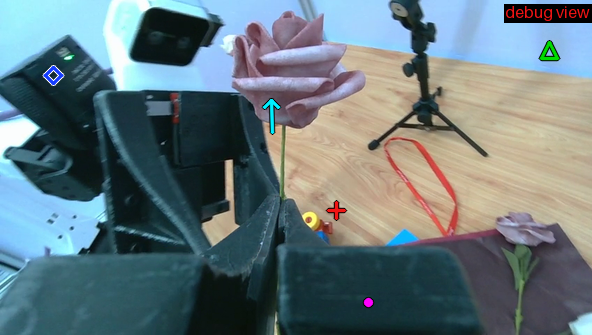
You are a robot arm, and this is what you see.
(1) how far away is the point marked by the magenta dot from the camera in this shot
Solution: 31 mm
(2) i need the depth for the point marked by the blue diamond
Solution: 194 mm
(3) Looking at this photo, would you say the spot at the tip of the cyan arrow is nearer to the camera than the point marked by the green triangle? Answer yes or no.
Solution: yes
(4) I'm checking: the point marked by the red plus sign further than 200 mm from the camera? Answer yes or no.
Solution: yes
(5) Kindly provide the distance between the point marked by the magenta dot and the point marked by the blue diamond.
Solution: 243 mm
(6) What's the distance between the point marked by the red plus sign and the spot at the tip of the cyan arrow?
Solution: 424 mm
